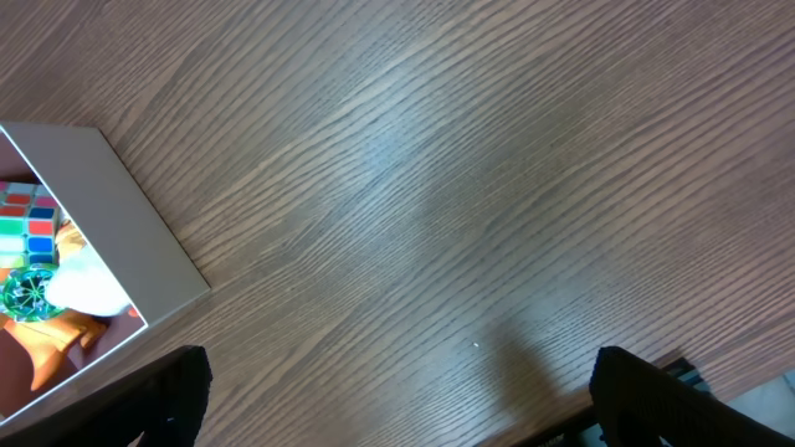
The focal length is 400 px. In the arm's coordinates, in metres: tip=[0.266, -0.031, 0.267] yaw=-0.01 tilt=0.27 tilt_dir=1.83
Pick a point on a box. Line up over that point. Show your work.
Box: pixel (90, 190)
Where the gripper would land: (418, 209)
Offset right in the image: about -0.272 m
Offset up in the image: about 0.019 m
Image right, in the arm's axes = (cos(yaw), sin(yaw)) = (cos(-0.01), sin(-0.01)) = (1.000, -0.010)
Image up, in the arm's axes = (-sin(yaw), cos(yaw)) = (0.010, 1.000)
Move = offset right * image right + offset up * image up = -0.272 * (1.000, -0.010) + 0.019 * (0.010, 1.000) = (-0.272, 0.022) m
New position = tip + move = (0.266, -0.031) + (-0.272, 0.022) = (-0.006, -0.009) m
Distance to move = sqrt((-0.272)^2 + 0.022^2) = 0.273 m
Lined up already (within 0.02 m)? 0.273 >= 0.02, so no
